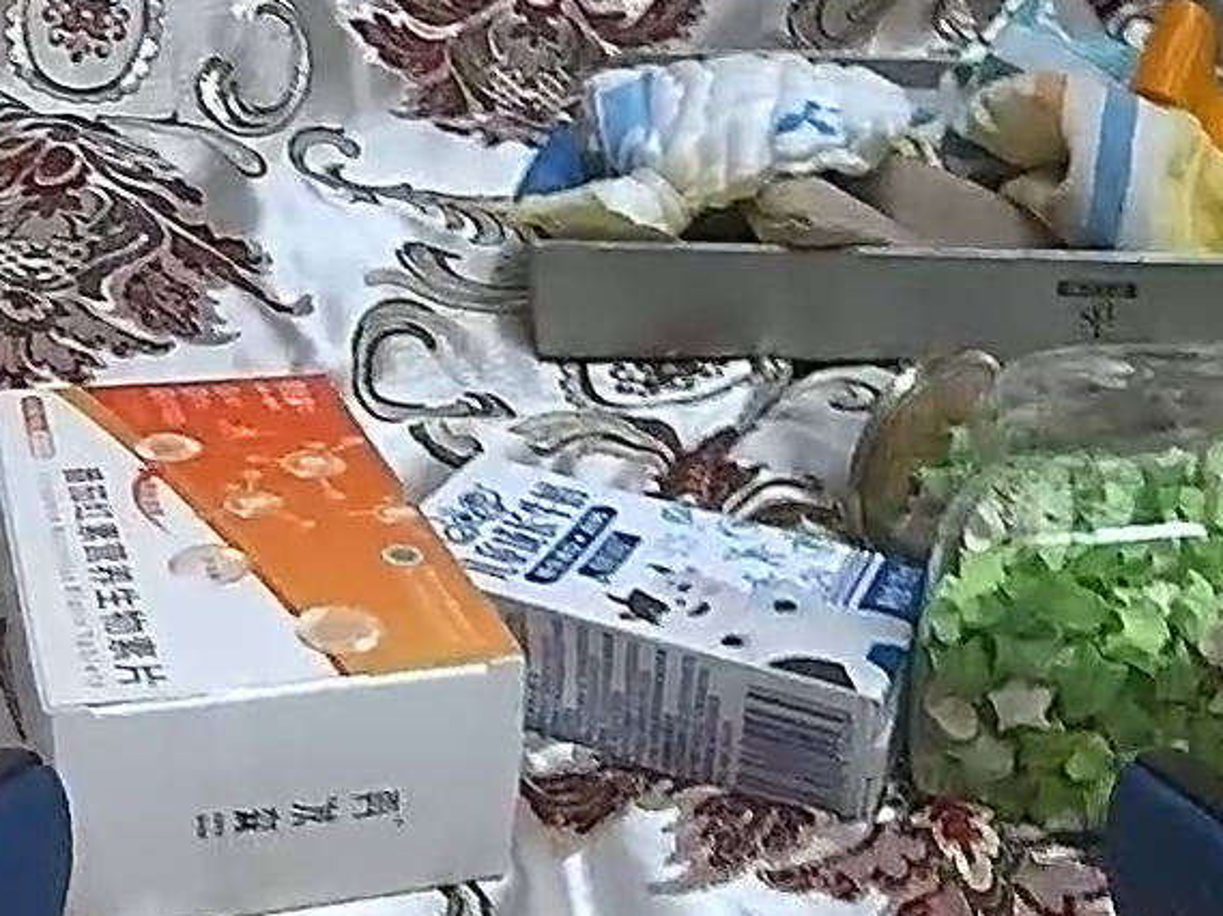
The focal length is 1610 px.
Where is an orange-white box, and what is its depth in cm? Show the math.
Pixel: (250, 618)
Endpoints: (27, 670), (492, 606)
Apparent size = sqrt((492 - 27)**2 + (670 - 606)**2) = 469 px
True size ~ 7.6 cm
Depth = focal length * true size / apparent size = 1610 * 7.6 / 469 = 26.1 cm
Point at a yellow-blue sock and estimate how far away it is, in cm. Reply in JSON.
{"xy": [1129, 164], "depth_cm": 46.1}
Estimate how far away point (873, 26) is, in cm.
74.8
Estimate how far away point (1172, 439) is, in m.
0.339
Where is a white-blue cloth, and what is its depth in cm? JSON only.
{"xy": [742, 121], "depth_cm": 50.1}
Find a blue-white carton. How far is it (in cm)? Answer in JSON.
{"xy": [675, 639], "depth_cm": 30.9}
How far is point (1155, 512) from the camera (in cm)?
31.7
